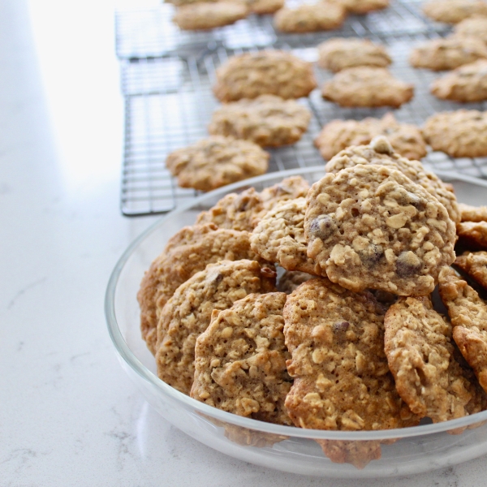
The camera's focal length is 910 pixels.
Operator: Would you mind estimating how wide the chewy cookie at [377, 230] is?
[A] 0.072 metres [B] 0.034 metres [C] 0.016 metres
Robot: A
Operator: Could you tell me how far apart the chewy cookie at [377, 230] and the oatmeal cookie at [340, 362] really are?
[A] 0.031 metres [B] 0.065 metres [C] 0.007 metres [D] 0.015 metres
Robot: B
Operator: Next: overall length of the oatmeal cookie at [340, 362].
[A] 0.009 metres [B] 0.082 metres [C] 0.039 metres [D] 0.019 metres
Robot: B
